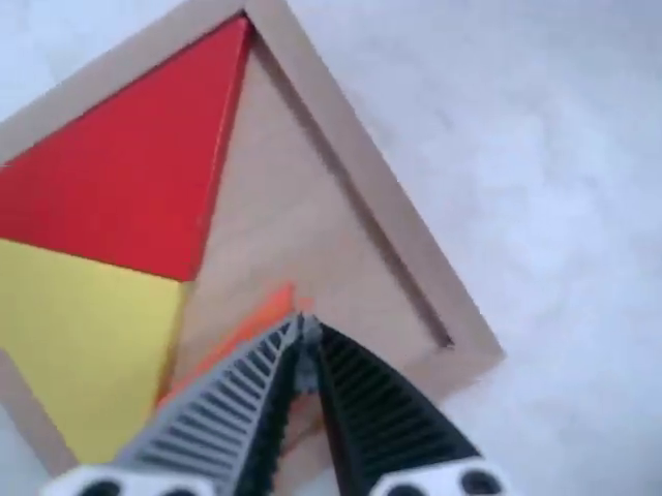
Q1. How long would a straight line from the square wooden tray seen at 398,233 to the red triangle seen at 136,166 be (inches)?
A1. 2.7

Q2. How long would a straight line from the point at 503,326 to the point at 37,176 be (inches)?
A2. 5.0

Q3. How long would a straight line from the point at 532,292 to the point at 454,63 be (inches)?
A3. 2.5

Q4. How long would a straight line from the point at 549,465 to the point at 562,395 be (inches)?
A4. 0.8

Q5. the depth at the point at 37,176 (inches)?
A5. 4.6

